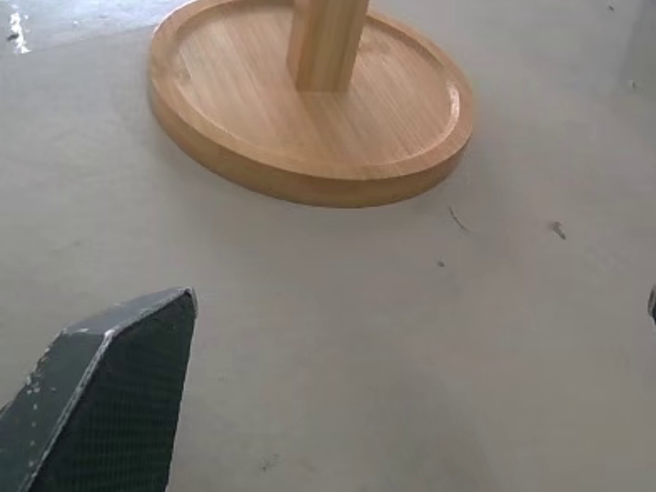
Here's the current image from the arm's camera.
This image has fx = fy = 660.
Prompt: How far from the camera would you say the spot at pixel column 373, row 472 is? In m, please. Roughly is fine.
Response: 0.15m.

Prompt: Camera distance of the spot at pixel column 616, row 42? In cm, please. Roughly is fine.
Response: 36cm.

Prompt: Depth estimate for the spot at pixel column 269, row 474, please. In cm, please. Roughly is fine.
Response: 15cm.

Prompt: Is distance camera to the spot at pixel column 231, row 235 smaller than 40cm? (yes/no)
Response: Yes.

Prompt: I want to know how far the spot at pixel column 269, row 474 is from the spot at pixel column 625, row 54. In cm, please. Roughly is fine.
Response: 31cm.

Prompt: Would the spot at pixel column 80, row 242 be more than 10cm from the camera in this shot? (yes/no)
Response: Yes.

